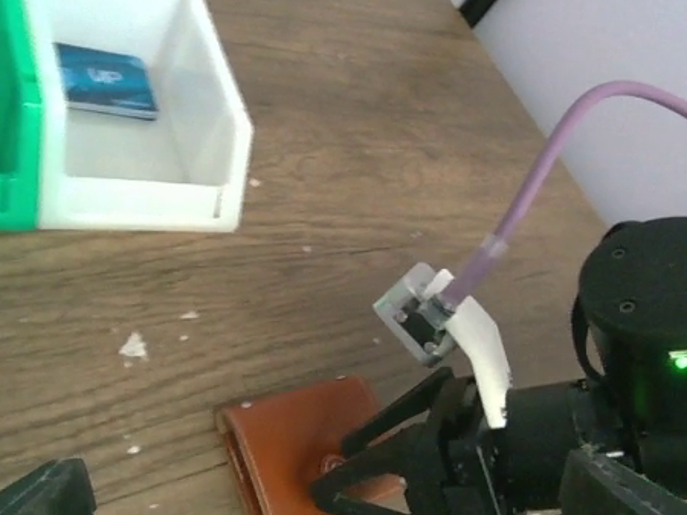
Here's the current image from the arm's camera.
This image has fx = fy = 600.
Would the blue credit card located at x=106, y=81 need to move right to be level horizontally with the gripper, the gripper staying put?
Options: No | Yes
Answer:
Yes
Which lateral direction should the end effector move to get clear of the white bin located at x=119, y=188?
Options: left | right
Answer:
right
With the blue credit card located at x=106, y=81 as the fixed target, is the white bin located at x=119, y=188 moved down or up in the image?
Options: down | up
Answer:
up
